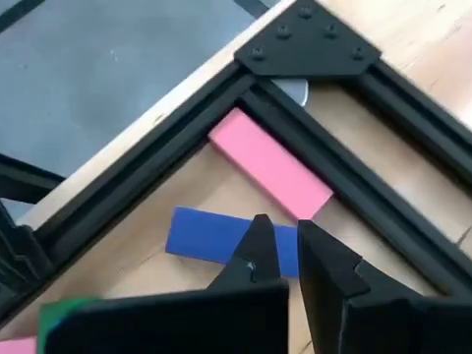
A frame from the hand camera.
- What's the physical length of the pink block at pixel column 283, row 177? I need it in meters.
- 0.073 m.
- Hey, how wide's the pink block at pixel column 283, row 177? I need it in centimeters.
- 2.4 cm.
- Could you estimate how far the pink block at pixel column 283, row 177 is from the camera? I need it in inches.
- 6.8 in.
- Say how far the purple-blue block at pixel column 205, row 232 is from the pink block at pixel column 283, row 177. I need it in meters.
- 0.050 m.
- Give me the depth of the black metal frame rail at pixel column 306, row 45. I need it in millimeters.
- 186 mm.
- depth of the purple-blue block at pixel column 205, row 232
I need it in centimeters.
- 16.2 cm.
